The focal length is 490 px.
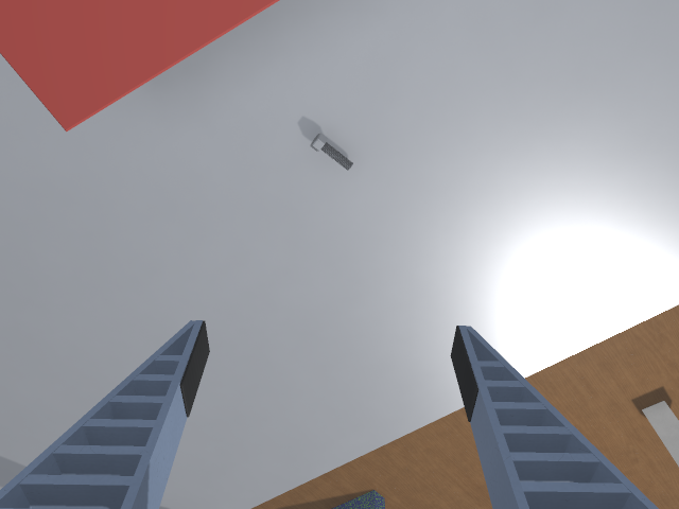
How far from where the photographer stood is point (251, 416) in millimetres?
430

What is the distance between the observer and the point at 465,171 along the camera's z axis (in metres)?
0.308

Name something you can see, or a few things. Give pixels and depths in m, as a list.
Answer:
- bolt (330, 151): 0.295 m

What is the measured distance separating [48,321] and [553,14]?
39.7 centimetres

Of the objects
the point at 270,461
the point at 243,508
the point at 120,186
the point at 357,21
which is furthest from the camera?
the point at 243,508

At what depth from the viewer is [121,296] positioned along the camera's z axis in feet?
1.184

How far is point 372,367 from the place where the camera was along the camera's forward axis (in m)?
0.398

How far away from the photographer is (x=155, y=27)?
186mm

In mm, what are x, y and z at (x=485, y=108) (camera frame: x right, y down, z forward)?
(85, -85, 288)

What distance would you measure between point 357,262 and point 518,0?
18.3 centimetres

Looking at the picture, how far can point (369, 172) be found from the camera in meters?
0.309

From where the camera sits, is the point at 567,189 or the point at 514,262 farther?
the point at 514,262

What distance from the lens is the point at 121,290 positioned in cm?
35.8

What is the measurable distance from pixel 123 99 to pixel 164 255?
107 millimetres

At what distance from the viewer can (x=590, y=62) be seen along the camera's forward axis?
27.4 cm

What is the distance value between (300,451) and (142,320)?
0.632 feet

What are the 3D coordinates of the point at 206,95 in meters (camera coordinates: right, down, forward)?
(-0.077, -0.092, 0.284)

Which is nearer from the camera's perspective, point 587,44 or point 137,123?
point 587,44
